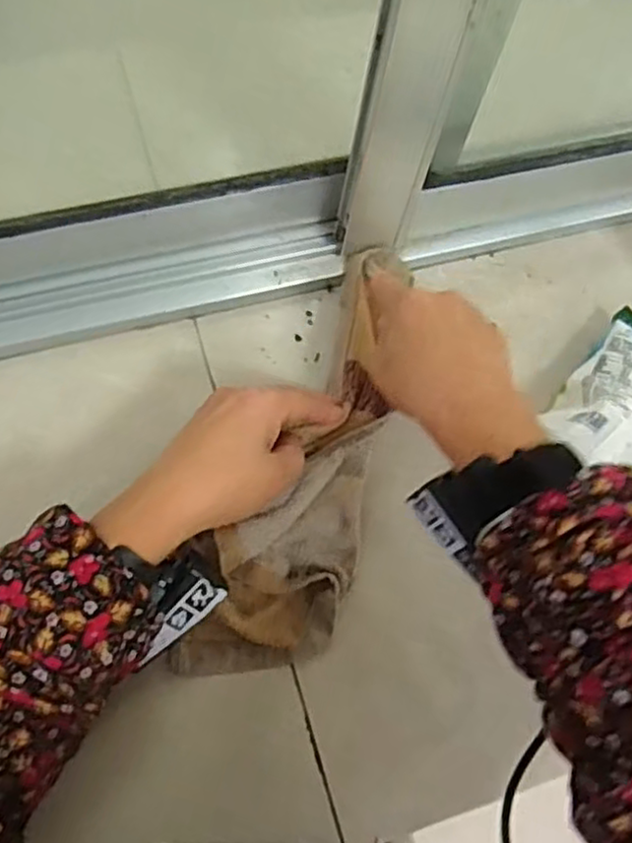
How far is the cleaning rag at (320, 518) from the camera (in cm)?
45.9
